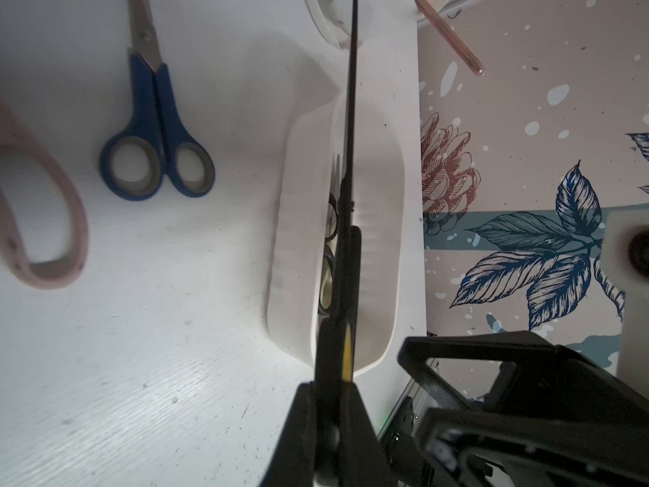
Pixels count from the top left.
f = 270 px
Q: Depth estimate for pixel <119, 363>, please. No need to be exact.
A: 6 in
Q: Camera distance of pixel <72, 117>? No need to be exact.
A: 6 in
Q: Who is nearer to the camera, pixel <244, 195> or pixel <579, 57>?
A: Pixel <244, 195>
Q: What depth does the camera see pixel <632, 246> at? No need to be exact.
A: 4 in
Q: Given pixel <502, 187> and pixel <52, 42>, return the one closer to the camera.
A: Pixel <52, 42>
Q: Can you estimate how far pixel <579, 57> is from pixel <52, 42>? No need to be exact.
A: 28 in
